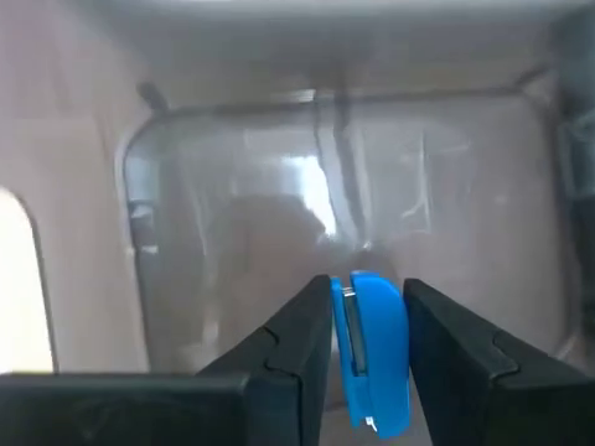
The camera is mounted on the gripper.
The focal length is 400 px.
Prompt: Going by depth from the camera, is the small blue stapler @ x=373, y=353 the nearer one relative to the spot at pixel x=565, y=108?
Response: Yes

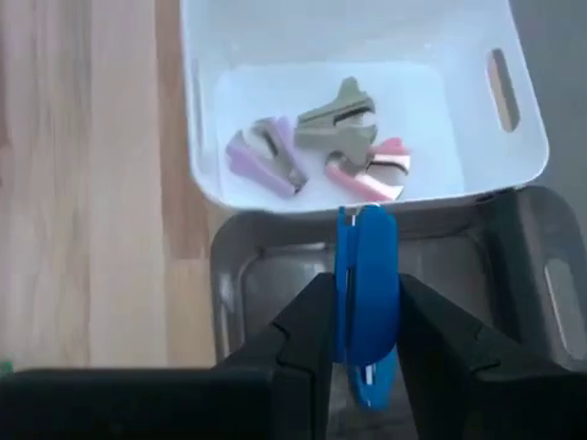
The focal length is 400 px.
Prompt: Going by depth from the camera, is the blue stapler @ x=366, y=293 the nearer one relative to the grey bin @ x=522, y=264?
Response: Yes

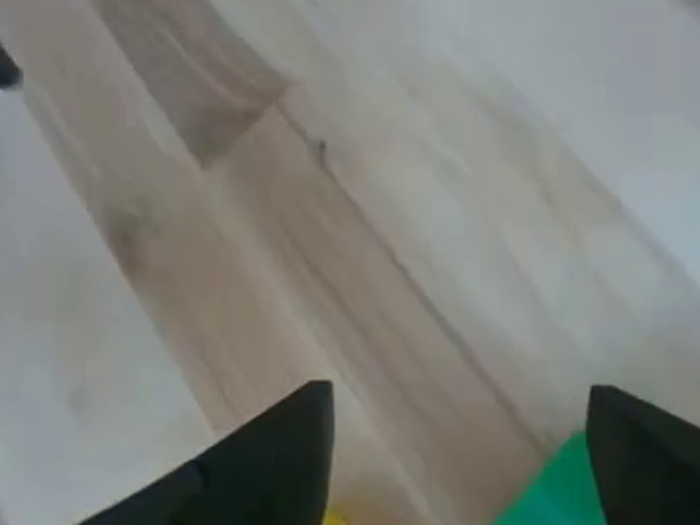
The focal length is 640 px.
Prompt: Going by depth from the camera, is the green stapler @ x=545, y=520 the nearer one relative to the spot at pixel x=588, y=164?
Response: Yes

